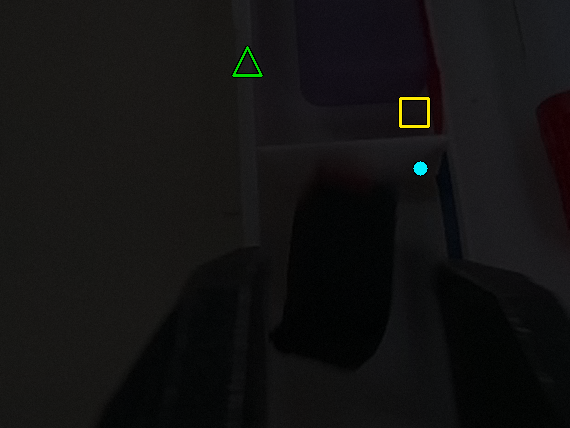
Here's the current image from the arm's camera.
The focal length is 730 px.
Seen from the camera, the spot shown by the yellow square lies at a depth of 5 inches.
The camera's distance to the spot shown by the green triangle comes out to 6 inches.
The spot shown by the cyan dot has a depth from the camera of 5 inches.
